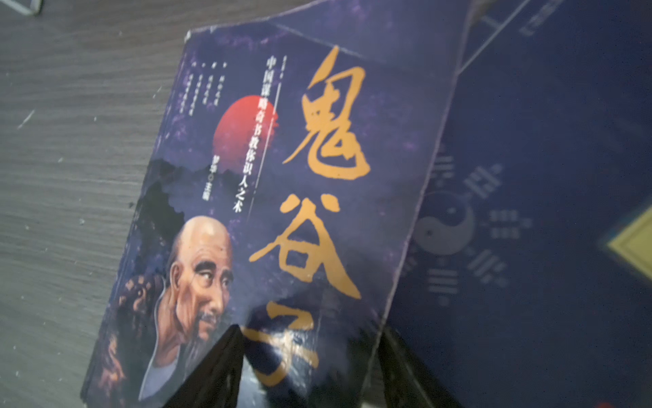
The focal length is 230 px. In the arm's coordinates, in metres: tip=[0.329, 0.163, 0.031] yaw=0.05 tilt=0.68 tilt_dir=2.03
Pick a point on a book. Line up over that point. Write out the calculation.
Book: pixel (297, 139)
Where the gripper would land: (308, 336)
Error right in the image ≈ -0.003 m
Error up in the image ≈ 0.078 m
Image right, in the arm's axes = (cos(yaw), sin(yaw)) = (cos(0.05), sin(0.05)) = (0.999, 0.050)
Image up, in the arm's axes = (-sin(yaw), cos(yaw)) = (-0.050, 0.999)
Move = error right × image right + error up × image up = -0.003 × (0.999, 0.050) + 0.078 × (-0.050, 0.999) = (-0.007, 0.078) m
Target = tip + move = (0.329, 0.163) + (-0.007, 0.078) = (0.322, 0.241) m
Length of the move = √((-0.007)² + 0.078²) = 0.078 m
Lined up already (within 0.02 m)? 0.078 ≥ 0.02, so no
